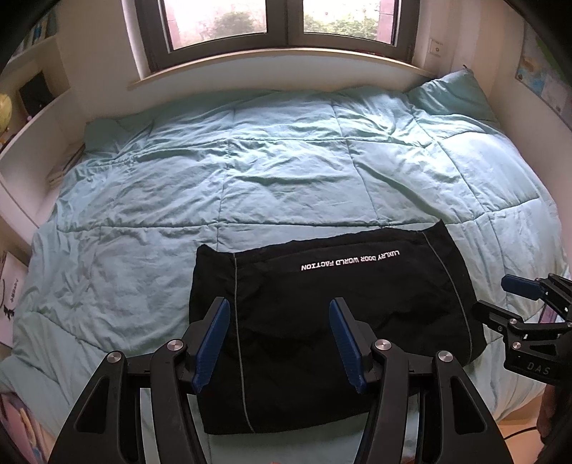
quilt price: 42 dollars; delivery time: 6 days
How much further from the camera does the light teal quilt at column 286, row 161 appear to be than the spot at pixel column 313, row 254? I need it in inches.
10 inches

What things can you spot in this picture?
There's a pale blue-green quilt with a black piece of clothing on it, a window, and black robotic gripper parts.

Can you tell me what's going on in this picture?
Black robotic grippers are poised near a dark garment spread out on a light quilted cover, with a window beyond.

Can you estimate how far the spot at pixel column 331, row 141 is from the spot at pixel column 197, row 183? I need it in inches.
17 inches

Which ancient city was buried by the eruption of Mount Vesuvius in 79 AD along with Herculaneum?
Pompeii

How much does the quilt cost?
42 dollars

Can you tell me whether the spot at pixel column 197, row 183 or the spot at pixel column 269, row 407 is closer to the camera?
the spot at pixel column 269, row 407

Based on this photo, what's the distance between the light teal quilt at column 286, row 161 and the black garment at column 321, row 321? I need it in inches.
18 inches

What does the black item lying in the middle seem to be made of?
It seems to be made of soft fabric.

